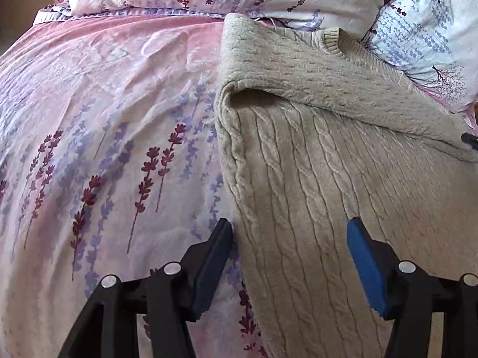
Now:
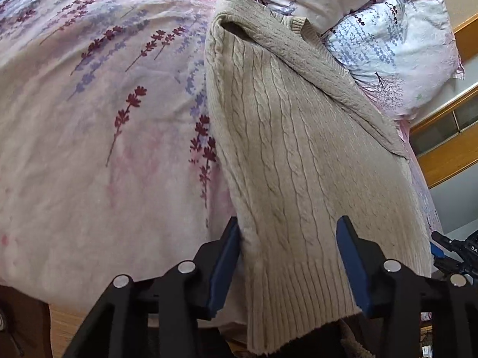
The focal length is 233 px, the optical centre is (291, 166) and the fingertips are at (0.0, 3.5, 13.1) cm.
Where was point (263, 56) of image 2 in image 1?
[303, 123]
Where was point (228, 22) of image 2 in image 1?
[240, 91]
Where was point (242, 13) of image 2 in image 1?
[257, 63]
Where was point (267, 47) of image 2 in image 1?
[305, 103]
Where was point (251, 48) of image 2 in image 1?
[284, 120]
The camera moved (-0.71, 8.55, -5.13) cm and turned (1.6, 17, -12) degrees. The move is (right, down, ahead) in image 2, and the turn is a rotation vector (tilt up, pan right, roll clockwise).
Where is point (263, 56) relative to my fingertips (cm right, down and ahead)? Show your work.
Match in image 1: (303, 123)
Lens distortion: too large to triangulate
Depth by eye ~ 22.7 cm
Right of the camera ~ -3.0 cm
Down from the camera ~ -11.7 cm
From the fingertips = (right, down, depth) - fingertips = (-3.0, -11.7, 22.7) - (0.0, 3.5, 13.1) = (-3.0, -15.2, 9.6) cm
Would closing now pinch that exact spot? no
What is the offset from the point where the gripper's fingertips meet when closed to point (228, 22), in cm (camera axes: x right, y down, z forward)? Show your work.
Match in image 1: (240, 91)
Lens distortion: too large to triangulate
Depth by eye ~ 20.0 cm
Right of the camera ~ -6.5 cm
Down from the camera ~ -14.8 cm
From the fingertips = (right, down, depth) - fingertips = (-6.5, -14.8, 20.0) - (0.0, 3.5, 13.1) = (-6.5, -18.3, 6.9) cm
Would closing now pinch that exact spot? no
